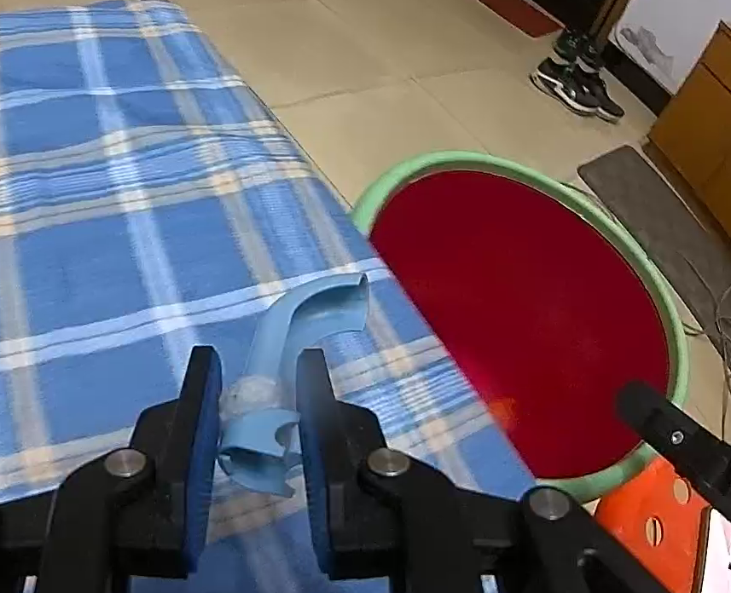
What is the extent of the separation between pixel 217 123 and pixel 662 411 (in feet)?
0.870

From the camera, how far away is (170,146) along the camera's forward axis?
250 mm

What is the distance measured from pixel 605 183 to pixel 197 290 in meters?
1.520

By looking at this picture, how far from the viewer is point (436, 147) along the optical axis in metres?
1.269

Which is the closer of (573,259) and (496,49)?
(573,259)

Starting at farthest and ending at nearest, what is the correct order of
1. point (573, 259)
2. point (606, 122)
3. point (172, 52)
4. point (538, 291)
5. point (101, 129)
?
point (606, 122) > point (538, 291) > point (573, 259) > point (172, 52) > point (101, 129)

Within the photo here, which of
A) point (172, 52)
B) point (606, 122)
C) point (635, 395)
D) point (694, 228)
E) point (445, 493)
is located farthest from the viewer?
point (606, 122)

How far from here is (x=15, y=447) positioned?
0.499ft

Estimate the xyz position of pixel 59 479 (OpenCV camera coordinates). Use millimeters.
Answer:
(-103, 69, 154)

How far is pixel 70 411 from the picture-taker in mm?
168

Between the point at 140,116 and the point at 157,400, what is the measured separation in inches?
6.35

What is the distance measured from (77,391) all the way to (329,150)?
1.024 m

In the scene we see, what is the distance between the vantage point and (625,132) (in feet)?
5.772

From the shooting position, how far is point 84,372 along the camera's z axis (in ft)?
0.585

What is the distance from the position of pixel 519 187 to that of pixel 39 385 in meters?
0.339

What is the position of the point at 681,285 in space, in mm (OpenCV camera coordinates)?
(924, 1, 1322)

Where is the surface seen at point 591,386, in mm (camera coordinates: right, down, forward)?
(184, 75, 393)

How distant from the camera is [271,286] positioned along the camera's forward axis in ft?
0.755

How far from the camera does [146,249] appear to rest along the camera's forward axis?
0.216 meters

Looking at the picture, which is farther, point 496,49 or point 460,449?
point 496,49

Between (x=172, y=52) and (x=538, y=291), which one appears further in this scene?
(x=538, y=291)

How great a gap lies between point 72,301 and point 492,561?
0.611 ft

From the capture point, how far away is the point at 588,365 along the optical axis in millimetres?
403
